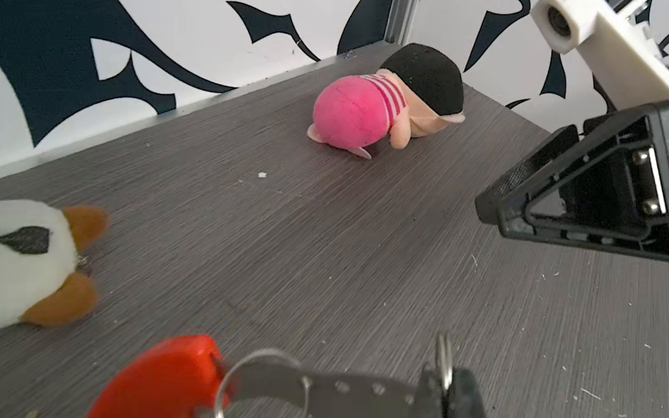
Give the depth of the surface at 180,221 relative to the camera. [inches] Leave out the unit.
14
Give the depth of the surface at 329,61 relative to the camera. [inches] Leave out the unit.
25
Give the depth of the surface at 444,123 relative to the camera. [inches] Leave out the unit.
18
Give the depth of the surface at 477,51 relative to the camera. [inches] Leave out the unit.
26
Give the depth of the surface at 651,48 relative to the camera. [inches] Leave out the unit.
7
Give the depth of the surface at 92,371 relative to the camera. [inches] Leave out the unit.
11
